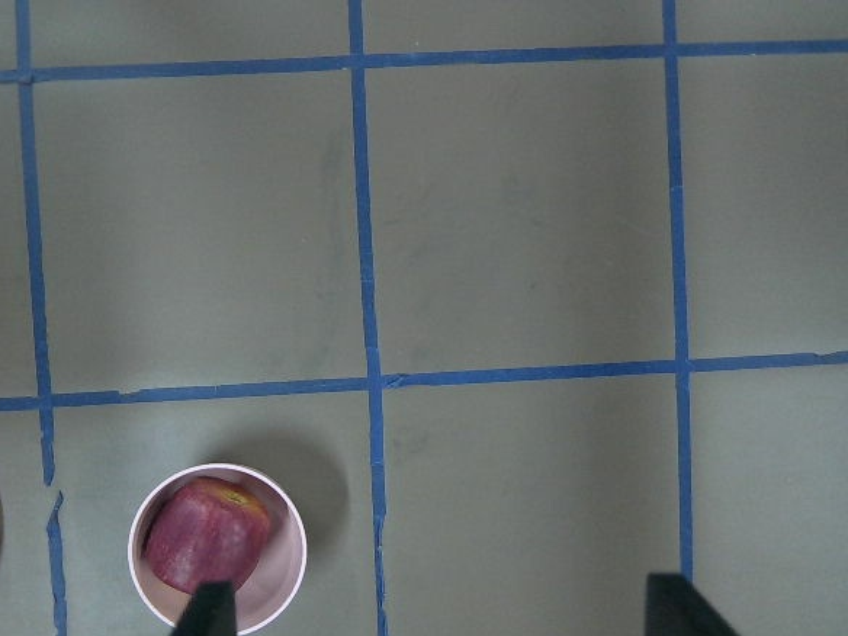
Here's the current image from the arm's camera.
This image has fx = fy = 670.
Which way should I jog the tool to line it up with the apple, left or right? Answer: Left
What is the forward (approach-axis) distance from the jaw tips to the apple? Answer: 11.5 inches
